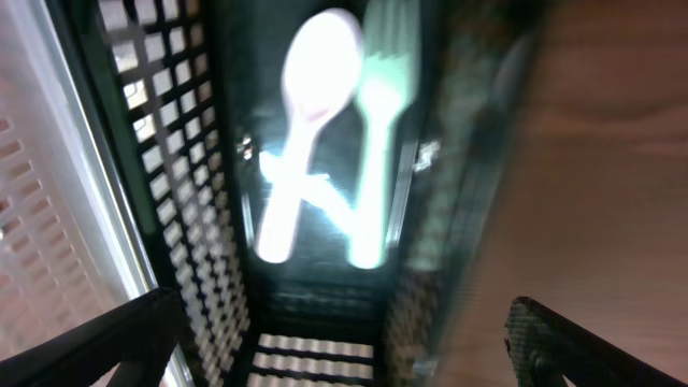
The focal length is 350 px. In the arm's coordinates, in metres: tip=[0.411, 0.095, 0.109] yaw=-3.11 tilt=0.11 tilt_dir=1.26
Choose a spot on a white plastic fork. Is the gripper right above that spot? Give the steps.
White plastic fork: at (388, 86)
Where the gripper would land: (349, 147)
Offset right in the image ≈ 0.019 m
Offset up in the image ≈ 0.035 m
Image right, in the arm's axes = (cos(yaw), sin(yaw)) = (cos(-3.11), sin(-3.11)) = (-1.000, -0.032)
Image up, in the arm's axes = (-sin(yaw), cos(yaw)) = (0.032, -1.000)
Move = offset right × image right + offset up × image up = 0.019 × (-1.000, -0.032) + 0.035 × (0.032, -1.000) = (-0.018, -0.036) m
Target = tip + move = (0.411, 0.095) + (-0.018, -0.036) = (0.393, 0.059) m
Length of the move = √((-0.018)² + (-0.036)²) = 0.040 m
Lined up (within 0.02 m)? 0.040 ≥ 0.02, so no
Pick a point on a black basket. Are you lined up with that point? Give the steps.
Black basket: at (345, 327)
Where the gripper would land: (349, 147)
Offset right in the image ≈ -0.001 m
Offset up in the image ≈ -0.152 m
Image right, in the arm's axes = (cos(yaw), sin(yaw)) = (cos(-3.11), sin(-3.11)) = (-1.000, -0.032)
Image up, in the arm's axes = (-sin(yaw), cos(yaw)) = (0.032, -1.000)
Move = offset right × image right + offset up × image up = -0.001 × (-1.000, -0.032) + (-0.152) × (0.032, -1.000) = (-0.004, 0.152) m
Target = tip + move = (0.411, 0.095) + (-0.004, 0.152) = (0.407, 0.247) m
Length of the move = √((-0.004)² + 0.152²) = 0.152 m
Lined up (within 0.02 m)? 0.152 ≥ 0.02, so no
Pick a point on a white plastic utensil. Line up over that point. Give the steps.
White plastic utensil: at (320, 73)
Where the gripper would land: (349, 147)
Offset right in the image ≈ -0.015 m
Offset up in the image ≈ 0.041 m
Image right, in the arm's axes = (cos(yaw), sin(yaw)) = (cos(-3.11), sin(-3.11)) = (-1.000, -0.032)
Image up, in the arm's axes = (-sin(yaw), cos(yaw)) = (0.032, -1.000)
Move = offset right × image right + offset up × image up = -0.015 × (-1.000, -0.032) + 0.041 × (0.032, -1.000) = (0.016, -0.041) m
Target = tip + move = (0.411, 0.095) + (0.016, -0.041) = (0.427, 0.054) m
Length of the move = √(0.016² + (-0.041)²) = 0.044 m
Lined up already (within 0.02 m)? 0.044 ≥ 0.02, so no
